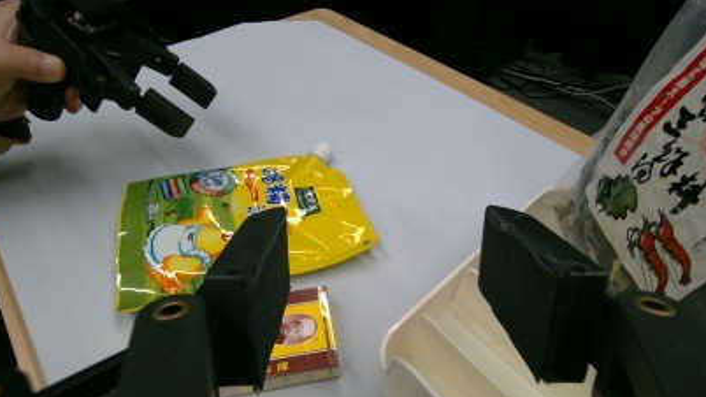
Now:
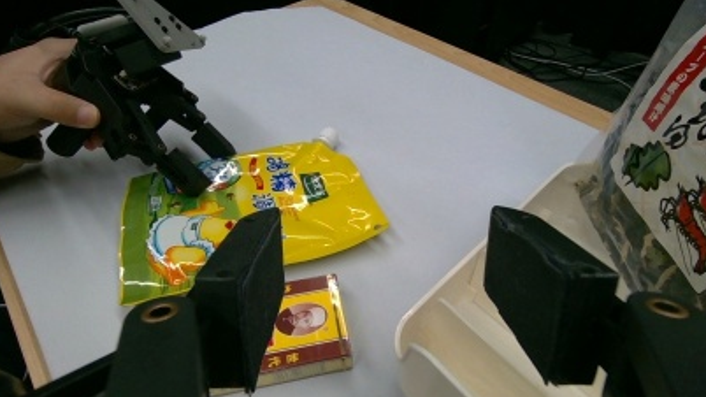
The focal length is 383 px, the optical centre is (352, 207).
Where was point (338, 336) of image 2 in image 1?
[326, 346]
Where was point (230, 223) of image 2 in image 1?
[226, 235]
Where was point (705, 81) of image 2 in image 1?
[667, 124]
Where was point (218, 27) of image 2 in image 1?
[216, 37]
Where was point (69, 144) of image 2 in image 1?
moved
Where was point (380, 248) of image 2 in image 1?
[369, 263]
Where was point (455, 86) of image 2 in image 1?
[446, 106]
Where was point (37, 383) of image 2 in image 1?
[35, 386]
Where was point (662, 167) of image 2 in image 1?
[630, 199]
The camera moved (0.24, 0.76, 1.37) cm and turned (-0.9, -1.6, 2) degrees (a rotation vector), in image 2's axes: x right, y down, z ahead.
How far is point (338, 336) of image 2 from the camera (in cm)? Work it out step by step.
Match in image 1: (326, 346)
Lens distortion: small
With the camera's turn undone = (326, 346) rotated by (0.9, 1.6, -2) degrees = (342, 340)
Shift in x = 342 − 338 = 4 px, too small to triangulate
Depth ≈ 23.5 cm
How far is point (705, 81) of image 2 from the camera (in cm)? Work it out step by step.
Match in image 1: (667, 124)
Lens distortion: small
With the camera's turn undone = (667, 124) rotated by (0.9, 1.6, -2) degrees = (683, 104)
Shift in y = 104 − 81 = 23 px
Pixels from centre = 104 − 207 = -103 px
Depth = (focal length × move down − pixels from centre × move ahead) / shift = (383 × 0.76 − (-103) × 1.37) / 23 = (291.08 − (-141.11)) / 23 = 432.19 / 23 = 18.8 cm
